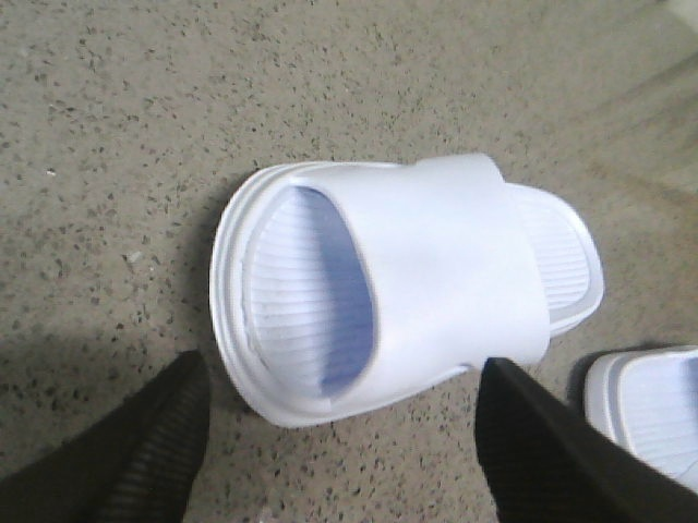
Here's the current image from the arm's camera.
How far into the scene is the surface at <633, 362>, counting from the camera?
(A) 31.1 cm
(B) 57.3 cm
A
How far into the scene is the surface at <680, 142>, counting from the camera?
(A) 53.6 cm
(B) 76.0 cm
A
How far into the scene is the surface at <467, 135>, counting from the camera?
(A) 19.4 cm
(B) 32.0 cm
B
